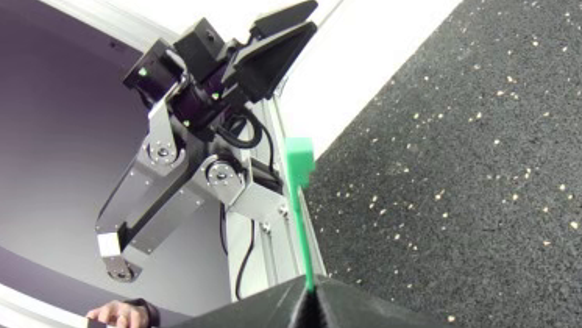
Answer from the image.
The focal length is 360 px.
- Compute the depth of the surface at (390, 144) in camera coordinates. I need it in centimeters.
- Approximately 40.1 cm.
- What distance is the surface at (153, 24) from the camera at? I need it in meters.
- It's roughly 0.690 m from the lens.
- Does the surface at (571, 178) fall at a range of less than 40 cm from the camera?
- yes
